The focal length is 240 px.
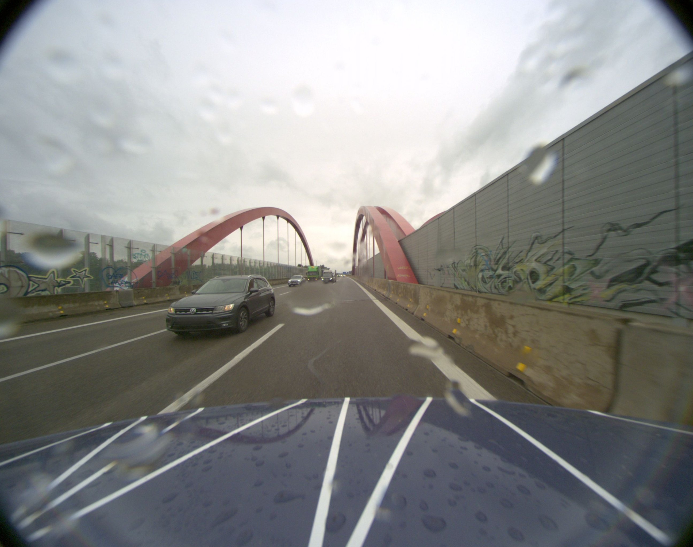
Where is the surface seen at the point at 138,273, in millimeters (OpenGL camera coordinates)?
(-15342, 229, -17802)

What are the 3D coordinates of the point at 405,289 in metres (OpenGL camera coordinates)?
(2.40, -0.57, -10.03)

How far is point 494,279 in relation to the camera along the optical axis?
8722mm

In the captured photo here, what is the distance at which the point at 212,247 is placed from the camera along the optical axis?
26.3m

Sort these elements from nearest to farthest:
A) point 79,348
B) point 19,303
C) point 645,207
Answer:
1. point 645,207
2. point 79,348
3. point 19,303

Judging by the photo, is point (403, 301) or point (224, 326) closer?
point (224, 326)

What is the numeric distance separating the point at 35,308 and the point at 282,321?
1041cm

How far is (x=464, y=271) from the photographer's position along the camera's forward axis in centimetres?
1081

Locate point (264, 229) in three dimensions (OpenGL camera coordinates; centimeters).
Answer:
(-1554, 879, -4528)

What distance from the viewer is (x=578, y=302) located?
214 inches

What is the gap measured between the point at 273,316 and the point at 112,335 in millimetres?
4798

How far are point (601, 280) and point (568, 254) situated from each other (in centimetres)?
92

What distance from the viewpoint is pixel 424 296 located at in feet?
24.5

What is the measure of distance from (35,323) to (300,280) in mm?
25682

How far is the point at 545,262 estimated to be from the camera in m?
6.34

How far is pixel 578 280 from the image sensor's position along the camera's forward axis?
5.40m

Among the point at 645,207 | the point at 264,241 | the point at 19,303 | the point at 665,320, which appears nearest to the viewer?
the point at 665,320

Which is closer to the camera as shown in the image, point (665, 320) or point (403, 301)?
point (665, 320)

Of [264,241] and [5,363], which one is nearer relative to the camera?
[5,363]

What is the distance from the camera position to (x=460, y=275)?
11.2 metres

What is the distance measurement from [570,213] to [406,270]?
12477 mm

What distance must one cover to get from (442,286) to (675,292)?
9.80 metres

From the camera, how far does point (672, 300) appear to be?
385 cm
